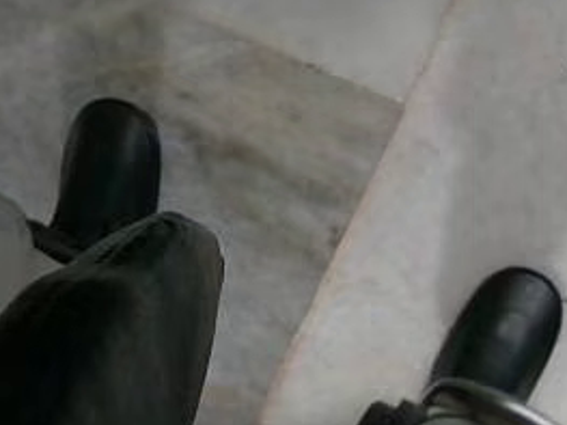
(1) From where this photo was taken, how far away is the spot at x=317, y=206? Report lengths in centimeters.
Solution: Roughly 62.2 cm
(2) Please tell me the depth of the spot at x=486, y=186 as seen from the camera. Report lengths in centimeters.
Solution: Roughly 59.4 cm
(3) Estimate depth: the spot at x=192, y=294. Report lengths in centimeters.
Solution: Roughly 9.4 cm
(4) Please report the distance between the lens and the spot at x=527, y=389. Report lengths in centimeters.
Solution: Roughly 57.3 cm
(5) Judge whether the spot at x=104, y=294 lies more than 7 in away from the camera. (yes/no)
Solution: No
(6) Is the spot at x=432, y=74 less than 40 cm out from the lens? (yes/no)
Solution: No
